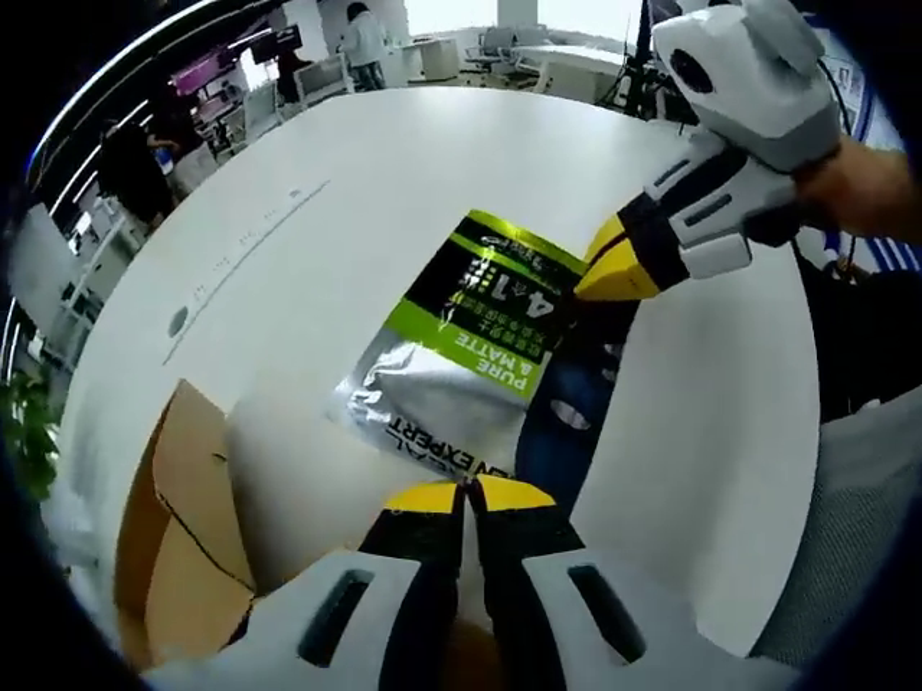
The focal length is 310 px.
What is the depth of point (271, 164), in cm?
39.2
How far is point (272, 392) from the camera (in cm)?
17.3
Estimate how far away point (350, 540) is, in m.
0.13
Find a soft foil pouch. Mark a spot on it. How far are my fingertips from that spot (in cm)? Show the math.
Where the fingertips would meet: pixel (465, 461), depth: about 12.4 cm
Soft foil pouch: pixel (440, 389), depth: about 14.8 cm
Ahead = object depth - fingertip depth = 14.8 - 12.4 = 2.4 cm
Right of the fingertips: about -1.3 cm
Down from the fingertips: about -2.8 cm
Distance = sqrt(ahead^2 + right^2 + down^2) = sqrt(2.4^2 + (-1.3)^2 + (-2.8)^2) = 3.9 cm
